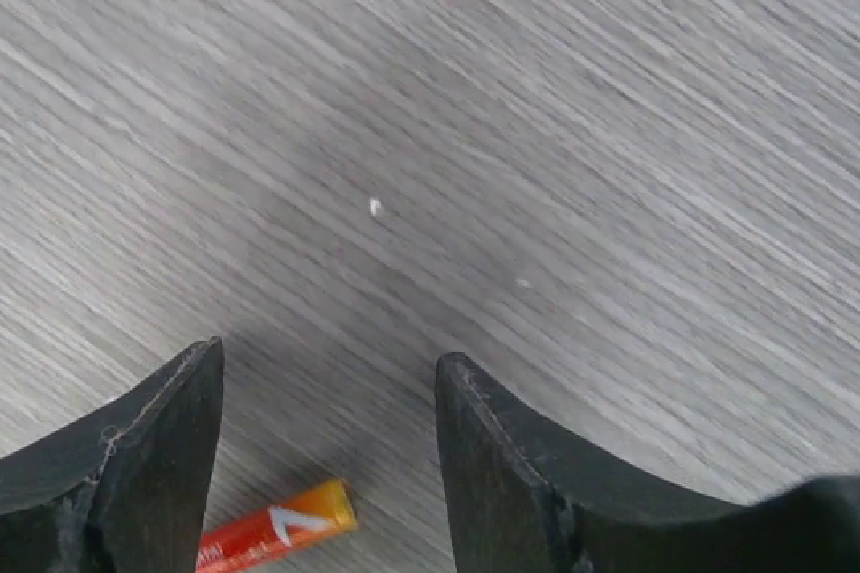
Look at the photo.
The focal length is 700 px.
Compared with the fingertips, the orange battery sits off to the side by 4 millimeters to the left.
